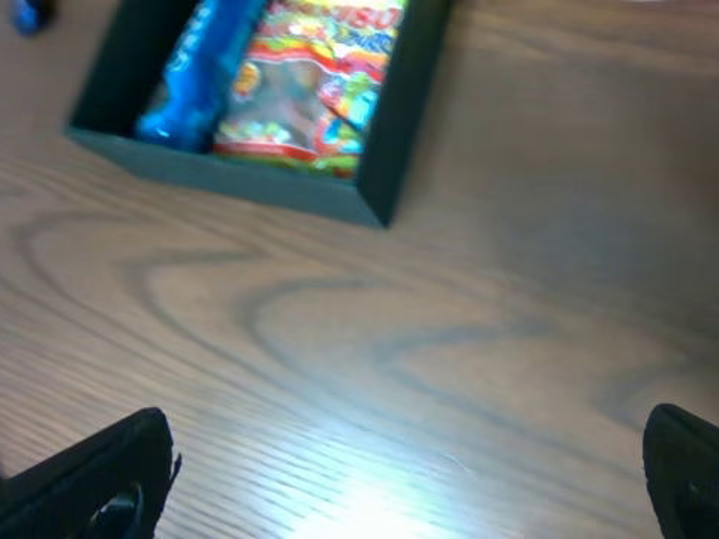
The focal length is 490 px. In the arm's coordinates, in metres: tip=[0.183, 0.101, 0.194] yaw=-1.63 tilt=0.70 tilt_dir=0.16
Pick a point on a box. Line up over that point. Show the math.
Box: pixel (355, 199)
Going straight down, the gripper lands at: (464, 409)
Gap right in the image ≈ -0.053 m
Gap up in the image ≈ 0.114 m
Image right, in the arm's axes = (cos(yaw), sin(yaw)) = (cos(-1.63), sin(-1.63)) = (-0.059, -0.998)
Image up, in the arm's axes = (-sin(yaw), cos(yaw)) = (0.998, -0.059)
Move = gap right · image right + gap up · image up = -0.053 · (-0.059, -0.998) + 0.114 · (0.998, -0.059) = (0.117, 0.046) m
New position = tip + move = (0.183, 0.101) + (0.117, 0.046) = (0.300, 0.147) m
Length of the move = √(0.117² + 0.046²) = 0.126 m
Already lined up (within 0.02 m)? 0.126 ≥ 0.02, so no
